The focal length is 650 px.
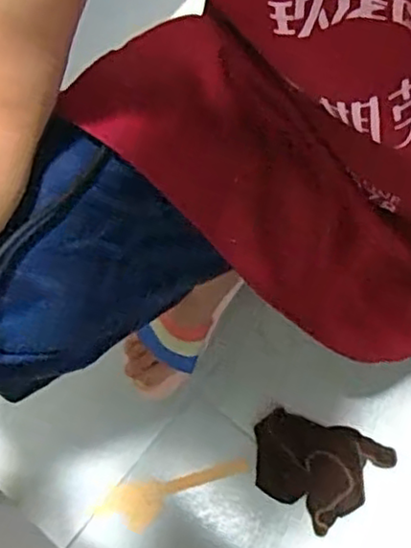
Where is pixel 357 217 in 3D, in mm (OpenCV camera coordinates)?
(128, -47, 540)

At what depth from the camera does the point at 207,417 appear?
0.830 metres

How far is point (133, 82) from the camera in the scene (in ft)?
1.489

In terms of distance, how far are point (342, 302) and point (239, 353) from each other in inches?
11.89

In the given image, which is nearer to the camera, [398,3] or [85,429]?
[398,3]

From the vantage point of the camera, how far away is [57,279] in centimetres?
40.5

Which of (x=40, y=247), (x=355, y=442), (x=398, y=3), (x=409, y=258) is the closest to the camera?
(x=398, y=3)

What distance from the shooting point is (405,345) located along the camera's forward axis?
571 mm

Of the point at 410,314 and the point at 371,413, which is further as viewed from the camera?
the point at 371,413

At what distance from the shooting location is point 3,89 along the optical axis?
1.075ft

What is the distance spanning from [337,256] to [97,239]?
0.223 m

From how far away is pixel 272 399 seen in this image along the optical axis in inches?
33.12

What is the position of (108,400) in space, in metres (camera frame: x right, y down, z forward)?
(-0.121, 0.159, 0.834)

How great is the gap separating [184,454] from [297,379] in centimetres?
17.0

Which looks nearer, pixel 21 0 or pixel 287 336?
pixel 21 0

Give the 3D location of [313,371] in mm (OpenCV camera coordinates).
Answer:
(141, 126, 844)

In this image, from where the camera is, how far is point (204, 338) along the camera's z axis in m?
0.833

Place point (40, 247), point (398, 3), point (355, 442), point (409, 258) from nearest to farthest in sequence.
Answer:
point (398, 3), point (40, 247), point (409, 258), point (355, 442)

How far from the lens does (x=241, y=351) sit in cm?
84.5

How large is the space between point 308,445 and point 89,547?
0.932 ft

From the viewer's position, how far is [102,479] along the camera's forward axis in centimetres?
81.6

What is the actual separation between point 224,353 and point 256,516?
0.199 meters

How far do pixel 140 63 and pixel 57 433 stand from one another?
521mm
